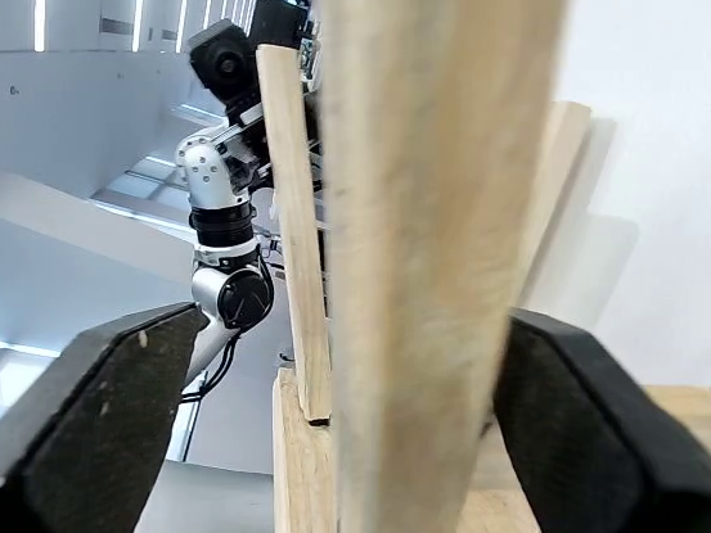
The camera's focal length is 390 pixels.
farther target (the point at column 109, row 416, the point at column 649, row 260) - The point at column 649, row 260
distance from camera to the point at column 449, row 482 - 6.9cm
the point at column 633, row 171 camera distance - 23.1cm
greater camera distance (the point at column 111, row 455, the point at column 221, row 316) - The point at column 221, row 316
direct distance the point at column 649, row 260–the point at column 633, row 171 - 5.5cm
straight-line distance the point at column 111, row 455 to the point at column 109, row 416 - 0.6cm
the point at column 613, row 392 depth value - 5.9cm
